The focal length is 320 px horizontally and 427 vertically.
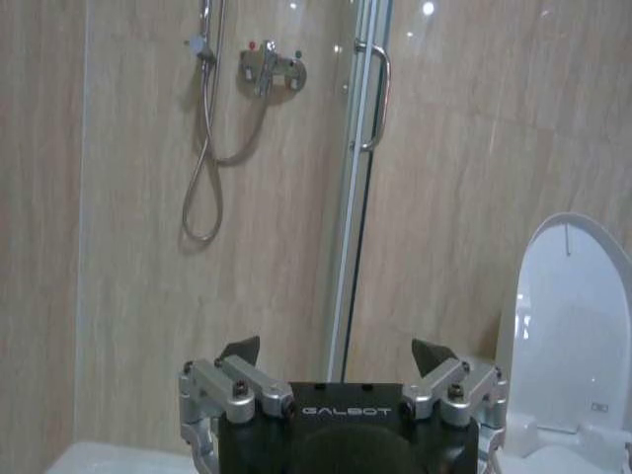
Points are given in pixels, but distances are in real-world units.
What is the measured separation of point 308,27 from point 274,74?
164 millimetres

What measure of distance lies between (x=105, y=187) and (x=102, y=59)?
290 mm

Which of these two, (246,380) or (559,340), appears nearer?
(246,380)

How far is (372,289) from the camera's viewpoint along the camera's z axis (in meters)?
1.100

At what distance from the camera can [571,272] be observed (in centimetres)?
88.3

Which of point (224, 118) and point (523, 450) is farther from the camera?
point (224, 118)

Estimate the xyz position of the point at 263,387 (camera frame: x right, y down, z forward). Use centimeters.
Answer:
(-2.6, 5.0, 14.3)

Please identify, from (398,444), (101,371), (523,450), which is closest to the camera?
(398,444)

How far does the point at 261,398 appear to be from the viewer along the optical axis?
142 mm

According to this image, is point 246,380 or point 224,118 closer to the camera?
point 246,380

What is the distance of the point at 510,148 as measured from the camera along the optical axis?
42.88 inches

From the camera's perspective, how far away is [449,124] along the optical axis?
3.509 feet

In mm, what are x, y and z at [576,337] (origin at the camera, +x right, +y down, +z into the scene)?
(685, 201, 869)

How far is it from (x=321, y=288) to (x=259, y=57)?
562 mm

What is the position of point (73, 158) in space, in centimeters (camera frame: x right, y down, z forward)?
(-75.4, -18.1, 96.6)

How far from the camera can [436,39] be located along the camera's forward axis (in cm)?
104.2

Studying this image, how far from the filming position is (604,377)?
2.848 feet

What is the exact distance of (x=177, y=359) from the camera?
106.5 centimetres

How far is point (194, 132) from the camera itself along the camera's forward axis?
1.015 metres

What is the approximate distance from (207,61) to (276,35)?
0.219m

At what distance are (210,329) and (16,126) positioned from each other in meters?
0.639

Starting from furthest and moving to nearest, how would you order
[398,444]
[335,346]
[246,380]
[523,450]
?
[523,450]
[335,346]
[246,380]
[398,444]

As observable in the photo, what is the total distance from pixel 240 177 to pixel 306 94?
29.1 cm
